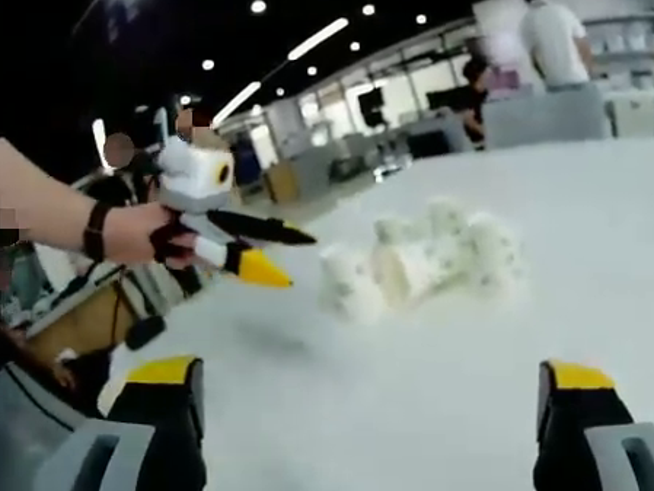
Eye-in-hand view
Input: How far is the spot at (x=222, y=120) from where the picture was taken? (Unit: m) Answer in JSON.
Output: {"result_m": 5.21}
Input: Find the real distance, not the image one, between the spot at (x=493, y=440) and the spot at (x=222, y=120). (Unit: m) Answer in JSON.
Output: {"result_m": 5.99}
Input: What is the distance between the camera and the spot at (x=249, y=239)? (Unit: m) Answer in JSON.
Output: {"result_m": 0.39}
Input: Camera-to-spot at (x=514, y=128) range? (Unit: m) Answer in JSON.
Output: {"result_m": 0.85}
